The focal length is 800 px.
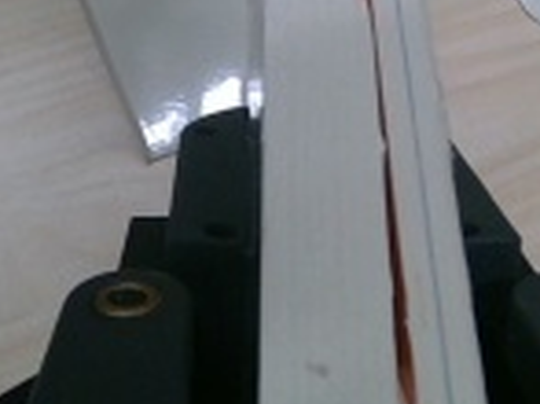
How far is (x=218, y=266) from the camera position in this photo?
0.084 metres

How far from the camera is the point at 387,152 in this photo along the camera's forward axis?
3.12 inches

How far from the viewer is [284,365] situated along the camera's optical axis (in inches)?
2.69

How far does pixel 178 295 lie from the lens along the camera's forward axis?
0.077 metres

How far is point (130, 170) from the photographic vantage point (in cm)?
23.7

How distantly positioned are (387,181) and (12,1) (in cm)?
21.1

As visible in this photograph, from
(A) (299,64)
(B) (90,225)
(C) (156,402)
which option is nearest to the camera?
(C) (156,402)

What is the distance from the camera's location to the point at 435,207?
0.077 m

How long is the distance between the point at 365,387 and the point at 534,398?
0.050ft

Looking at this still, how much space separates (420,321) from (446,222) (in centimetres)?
1.1

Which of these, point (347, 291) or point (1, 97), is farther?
point (1, 97)

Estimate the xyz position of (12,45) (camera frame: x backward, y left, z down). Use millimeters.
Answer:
(-249, 82, -50)

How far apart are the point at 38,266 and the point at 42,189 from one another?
0.077 ft

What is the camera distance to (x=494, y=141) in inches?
9.70

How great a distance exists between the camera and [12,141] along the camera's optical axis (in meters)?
0.238

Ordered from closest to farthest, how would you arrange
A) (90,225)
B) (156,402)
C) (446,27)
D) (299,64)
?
(156,402) < (299,64) < (90,225) < (446,27)

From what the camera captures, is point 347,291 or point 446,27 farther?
point 446,27

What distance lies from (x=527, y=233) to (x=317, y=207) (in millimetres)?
176

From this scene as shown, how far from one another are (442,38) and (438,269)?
197 mm

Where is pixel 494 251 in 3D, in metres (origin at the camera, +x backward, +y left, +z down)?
(-0.086, -0.024, 0.005)

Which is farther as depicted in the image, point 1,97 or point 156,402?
point 1,97

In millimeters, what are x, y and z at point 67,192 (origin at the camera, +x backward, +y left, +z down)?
(-234, 60, -3)

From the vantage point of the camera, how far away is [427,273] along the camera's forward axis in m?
0.074
